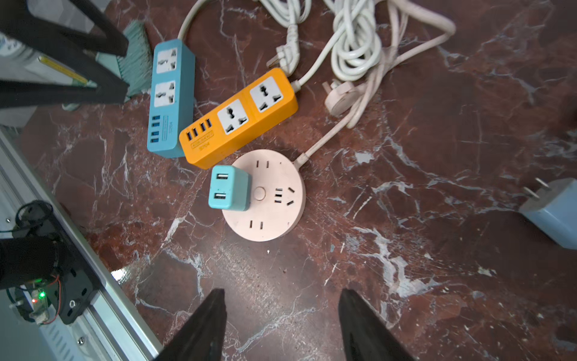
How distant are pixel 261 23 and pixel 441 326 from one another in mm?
419

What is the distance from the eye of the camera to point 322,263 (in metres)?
0.237

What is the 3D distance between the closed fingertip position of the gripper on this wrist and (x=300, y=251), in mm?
153

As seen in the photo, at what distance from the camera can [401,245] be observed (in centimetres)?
22.2

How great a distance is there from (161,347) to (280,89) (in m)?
0.345

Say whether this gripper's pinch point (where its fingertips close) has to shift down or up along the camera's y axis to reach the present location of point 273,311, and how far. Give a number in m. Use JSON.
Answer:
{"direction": "down", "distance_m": 0.093}

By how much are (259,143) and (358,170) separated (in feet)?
0.436

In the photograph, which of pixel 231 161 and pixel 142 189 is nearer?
pixel 231 161

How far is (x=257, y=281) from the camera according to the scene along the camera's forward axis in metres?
0.250

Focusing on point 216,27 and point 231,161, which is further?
point 216,27

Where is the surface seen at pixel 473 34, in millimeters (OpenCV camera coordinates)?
(224, -161, 237)

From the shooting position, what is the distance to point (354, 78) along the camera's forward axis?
9.43 inches

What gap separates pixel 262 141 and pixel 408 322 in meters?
0.254

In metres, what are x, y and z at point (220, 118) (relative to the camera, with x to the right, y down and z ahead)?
(-0.079, -0.076, 0.261)

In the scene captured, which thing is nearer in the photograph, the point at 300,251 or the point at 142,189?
the point at 300,251

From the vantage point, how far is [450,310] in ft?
0.668

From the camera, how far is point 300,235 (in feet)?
0.811

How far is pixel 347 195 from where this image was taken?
0.242 meters

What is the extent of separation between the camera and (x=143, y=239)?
11.65 inches

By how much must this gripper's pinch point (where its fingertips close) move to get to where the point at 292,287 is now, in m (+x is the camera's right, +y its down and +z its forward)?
(0.012, 0.066, 0.145)

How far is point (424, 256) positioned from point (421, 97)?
0.556ft

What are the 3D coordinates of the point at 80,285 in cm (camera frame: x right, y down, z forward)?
(-29.3, 14.0, 29.5)

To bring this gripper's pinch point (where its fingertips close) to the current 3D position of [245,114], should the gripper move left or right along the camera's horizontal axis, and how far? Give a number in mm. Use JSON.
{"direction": "left", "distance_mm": 47}

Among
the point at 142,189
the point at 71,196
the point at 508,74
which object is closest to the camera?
the point at 508,74

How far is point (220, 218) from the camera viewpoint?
274 millimetres

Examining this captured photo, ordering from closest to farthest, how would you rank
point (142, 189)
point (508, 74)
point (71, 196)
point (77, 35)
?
point (77, 35)
point (508, 74)
point (142, 189)
point (71, 196)

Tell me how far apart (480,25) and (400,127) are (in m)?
0.144
